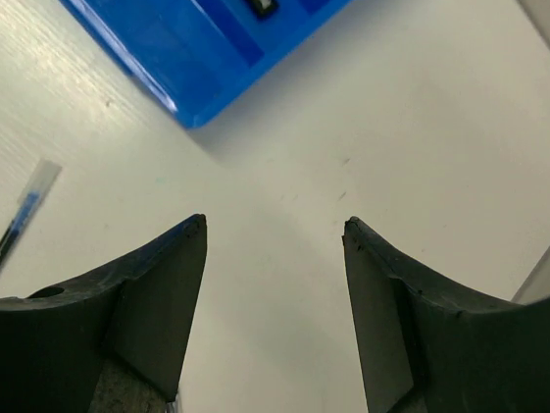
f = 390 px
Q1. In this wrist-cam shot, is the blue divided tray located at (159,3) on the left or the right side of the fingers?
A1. Left

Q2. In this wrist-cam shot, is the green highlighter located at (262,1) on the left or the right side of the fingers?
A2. Left

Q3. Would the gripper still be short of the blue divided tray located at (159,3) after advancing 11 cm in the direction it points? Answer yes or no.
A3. Yes

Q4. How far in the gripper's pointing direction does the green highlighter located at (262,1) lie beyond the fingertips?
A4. 27.0 cm

